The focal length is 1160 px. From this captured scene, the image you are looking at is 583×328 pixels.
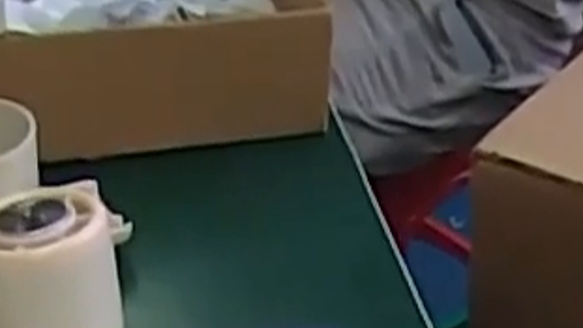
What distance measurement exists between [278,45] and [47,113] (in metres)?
0.116

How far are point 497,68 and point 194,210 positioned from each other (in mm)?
579

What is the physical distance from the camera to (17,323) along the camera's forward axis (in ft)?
1.422

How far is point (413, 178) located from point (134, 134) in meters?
0.570

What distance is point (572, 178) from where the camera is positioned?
23.82 inches

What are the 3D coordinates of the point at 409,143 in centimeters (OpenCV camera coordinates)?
(10.8, -1.9, 105.5)

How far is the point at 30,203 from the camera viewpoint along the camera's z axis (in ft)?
1.484

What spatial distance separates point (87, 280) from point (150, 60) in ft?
0.446

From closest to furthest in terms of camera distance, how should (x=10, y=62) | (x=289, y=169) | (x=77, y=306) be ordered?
(x=77, y=306), (x=10, y=62), (x=289, y=169)

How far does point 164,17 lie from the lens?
2.056 ft

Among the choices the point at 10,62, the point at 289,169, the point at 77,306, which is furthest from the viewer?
the point at 289,169

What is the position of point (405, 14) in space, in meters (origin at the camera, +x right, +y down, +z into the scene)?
(0.101, -0.133, 1.022)

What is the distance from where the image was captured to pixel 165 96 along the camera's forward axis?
55.6 centimetres

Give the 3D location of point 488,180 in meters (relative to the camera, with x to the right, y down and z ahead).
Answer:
(0.104, 0.009, 0.612)

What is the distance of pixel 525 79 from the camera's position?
108.5 centimetres

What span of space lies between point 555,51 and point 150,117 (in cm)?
62.4

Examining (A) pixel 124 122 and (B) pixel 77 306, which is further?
(A) pixel 124 122

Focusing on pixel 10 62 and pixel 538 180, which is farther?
pixel 538 180

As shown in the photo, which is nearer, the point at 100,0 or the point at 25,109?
the point at 25,109

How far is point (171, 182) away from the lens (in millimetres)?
568

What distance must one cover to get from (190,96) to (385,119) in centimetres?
48.6

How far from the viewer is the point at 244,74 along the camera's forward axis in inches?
22.22

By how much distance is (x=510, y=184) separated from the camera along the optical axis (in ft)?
1.991
